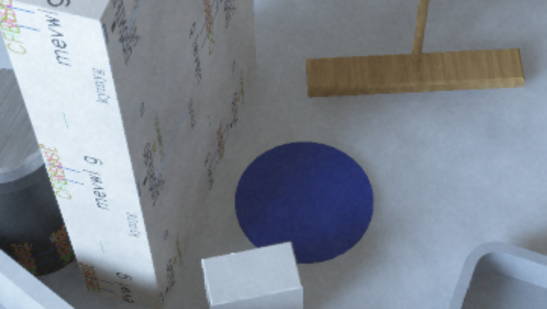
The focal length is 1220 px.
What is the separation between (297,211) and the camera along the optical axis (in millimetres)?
854

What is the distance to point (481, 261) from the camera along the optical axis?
808 millimetres

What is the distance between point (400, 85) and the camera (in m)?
0.90

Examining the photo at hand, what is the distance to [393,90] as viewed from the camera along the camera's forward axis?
90.6 centimetres

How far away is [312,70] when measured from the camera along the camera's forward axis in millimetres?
910

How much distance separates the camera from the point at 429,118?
899 millimetres
